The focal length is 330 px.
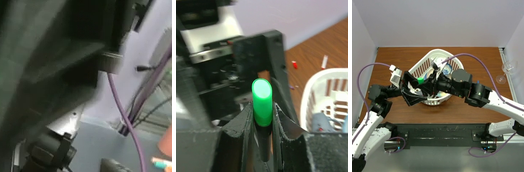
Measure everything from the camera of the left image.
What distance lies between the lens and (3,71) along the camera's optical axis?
3.95 inches

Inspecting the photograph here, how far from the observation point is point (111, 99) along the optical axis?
3.034 ft

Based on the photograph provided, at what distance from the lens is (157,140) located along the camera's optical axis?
0.982 metres

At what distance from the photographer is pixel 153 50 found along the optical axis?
0.862 meters

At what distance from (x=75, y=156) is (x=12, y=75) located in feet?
2.264

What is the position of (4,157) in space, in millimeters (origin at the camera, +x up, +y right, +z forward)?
(-24, -27, 107)

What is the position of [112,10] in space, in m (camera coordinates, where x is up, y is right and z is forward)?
(0.029, 0.010, 0.136)

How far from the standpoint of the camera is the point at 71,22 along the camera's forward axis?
0.136m

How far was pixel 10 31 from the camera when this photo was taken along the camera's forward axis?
10.4cm

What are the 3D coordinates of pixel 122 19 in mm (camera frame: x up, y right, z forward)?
(27, 14, 144)

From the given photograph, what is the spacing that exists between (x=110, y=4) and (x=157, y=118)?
0.999 meters

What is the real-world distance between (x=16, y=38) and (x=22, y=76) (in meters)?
0.012

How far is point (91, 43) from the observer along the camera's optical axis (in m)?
0.141

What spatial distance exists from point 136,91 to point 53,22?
81.0 cm

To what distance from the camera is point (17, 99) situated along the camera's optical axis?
0.335 ft

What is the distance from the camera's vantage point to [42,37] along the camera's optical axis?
0.339ft
